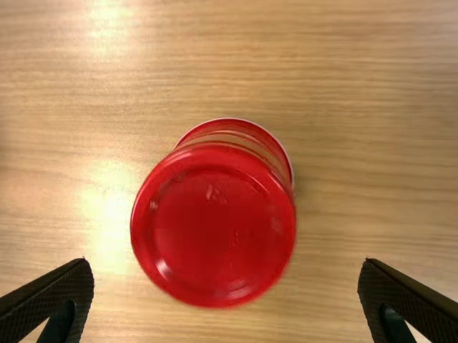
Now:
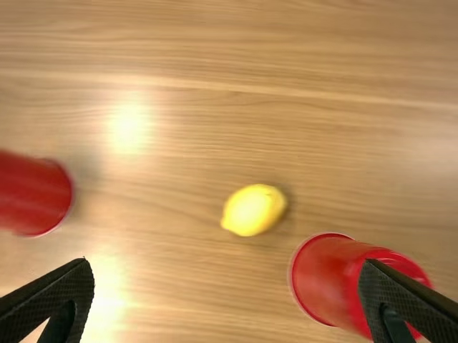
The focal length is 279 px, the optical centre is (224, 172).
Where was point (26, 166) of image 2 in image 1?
out of view
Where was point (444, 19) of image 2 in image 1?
out of view
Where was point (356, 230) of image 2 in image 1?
[387, 200]
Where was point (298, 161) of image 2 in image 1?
[303, 98]
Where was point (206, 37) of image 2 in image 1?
out of view
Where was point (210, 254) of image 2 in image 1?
hidden
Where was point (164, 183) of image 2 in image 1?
[98, 148]
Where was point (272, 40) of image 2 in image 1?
out of view
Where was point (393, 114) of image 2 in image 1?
out of view
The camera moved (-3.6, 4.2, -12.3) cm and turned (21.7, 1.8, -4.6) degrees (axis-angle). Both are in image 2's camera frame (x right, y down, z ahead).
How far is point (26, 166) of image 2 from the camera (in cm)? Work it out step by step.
In image 1: out of view, so can't triangulate
Estimated depth: about 27.8 cm
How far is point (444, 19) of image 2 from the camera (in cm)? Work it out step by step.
In image 1: out of view, so can't triangulate
Estimated depth: about 37.7 cm
